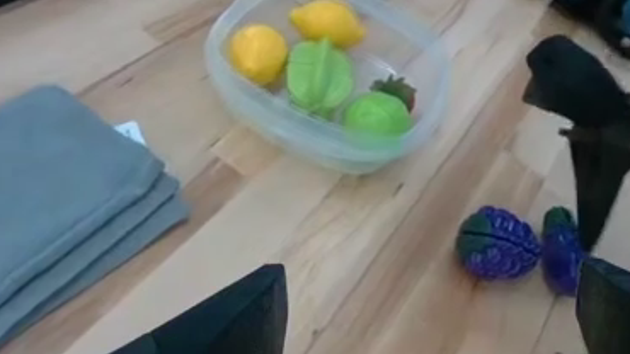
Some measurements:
<question>how far forward along the approach axis is the translucent whitish tupperware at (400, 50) relative to the finger tips
Answer in cm. No need to be exact.</question>
<answer>About 43 centimeters.</answer>
